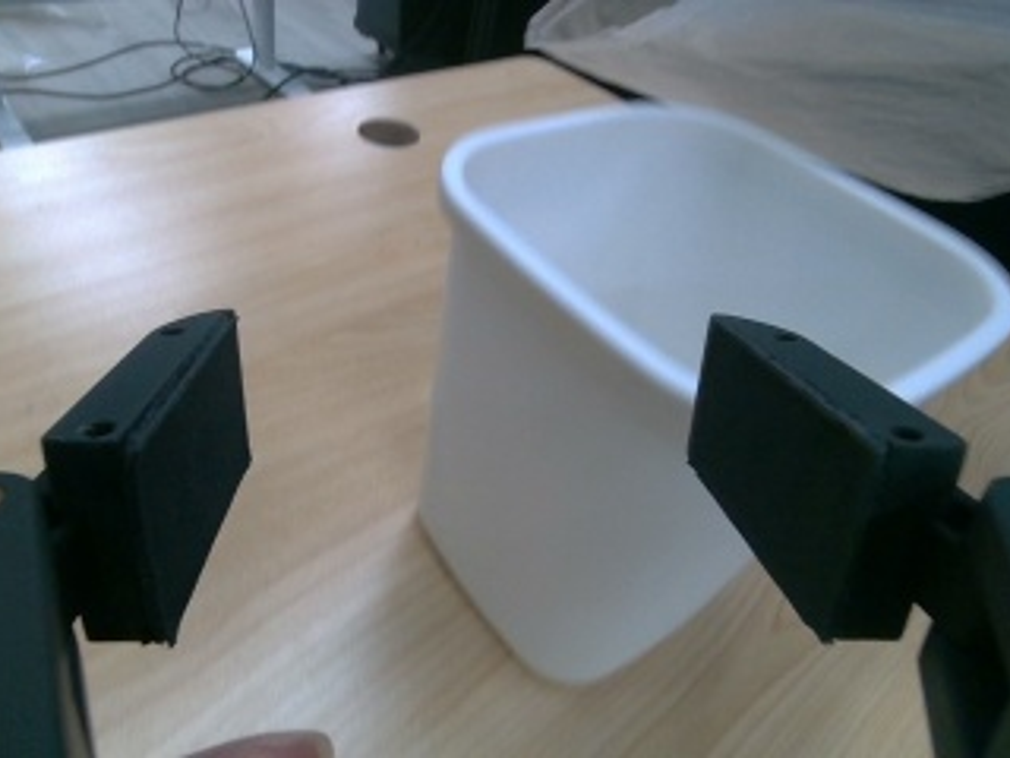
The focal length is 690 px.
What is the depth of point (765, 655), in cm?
26.2
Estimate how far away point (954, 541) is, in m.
0.068
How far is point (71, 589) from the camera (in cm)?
7.6
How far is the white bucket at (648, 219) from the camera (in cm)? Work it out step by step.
True size ≈ 18.1 cm
Edge pixels: (421, 515), (818, 164)
Size in pixels = √((818 − 421)² + (515 − 164)²) = 530 px
Depth = focal length × true size ÷ size in pixels = 690 × 18.1 ÷ 530 = 23.6 cm
